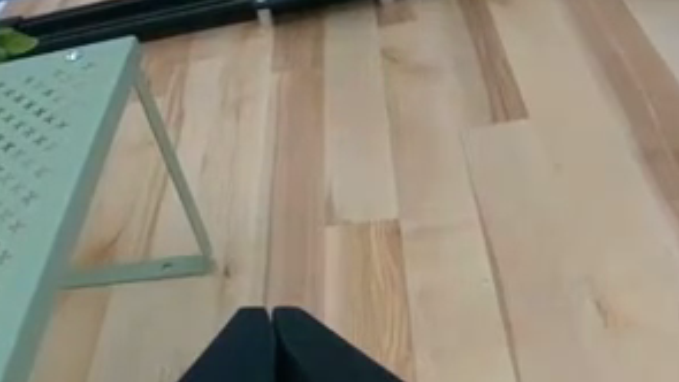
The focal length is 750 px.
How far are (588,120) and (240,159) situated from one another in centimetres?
23.1

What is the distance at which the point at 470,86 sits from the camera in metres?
0.565

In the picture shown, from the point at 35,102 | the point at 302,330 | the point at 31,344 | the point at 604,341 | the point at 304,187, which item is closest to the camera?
the point at 302,330

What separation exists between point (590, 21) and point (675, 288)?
10.62 inches

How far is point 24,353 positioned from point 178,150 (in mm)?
357

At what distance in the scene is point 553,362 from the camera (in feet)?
1.226

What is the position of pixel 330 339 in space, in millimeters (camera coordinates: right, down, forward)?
(-1, 19, 94)

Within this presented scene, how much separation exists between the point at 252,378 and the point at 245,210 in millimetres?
421

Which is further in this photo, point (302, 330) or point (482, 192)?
point (482, 192)

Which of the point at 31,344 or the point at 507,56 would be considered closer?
the point at 31,344

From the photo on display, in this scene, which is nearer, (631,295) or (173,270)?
(631,295)

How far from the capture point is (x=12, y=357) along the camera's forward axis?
214mm

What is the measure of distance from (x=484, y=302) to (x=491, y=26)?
0.947ft

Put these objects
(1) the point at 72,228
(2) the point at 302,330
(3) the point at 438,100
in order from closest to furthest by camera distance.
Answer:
1. (2) the point at 302,330
2. (1) the point at 72,228
3. (3) the point at 438,100

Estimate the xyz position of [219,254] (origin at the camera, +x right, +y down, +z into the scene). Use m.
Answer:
(-0.077, 0.040, 0.468)

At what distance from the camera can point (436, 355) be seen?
0.386 meters

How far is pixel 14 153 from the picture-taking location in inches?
11.91

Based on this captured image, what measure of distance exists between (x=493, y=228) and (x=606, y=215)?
0.060 m

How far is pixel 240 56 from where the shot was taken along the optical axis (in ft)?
2.178

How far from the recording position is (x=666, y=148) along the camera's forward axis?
1.575 ft

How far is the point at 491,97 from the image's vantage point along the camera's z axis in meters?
0.548

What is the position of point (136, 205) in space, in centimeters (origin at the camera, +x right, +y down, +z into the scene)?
(-14.5, 1.1, 52.1)

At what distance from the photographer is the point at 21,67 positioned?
1.204 ft
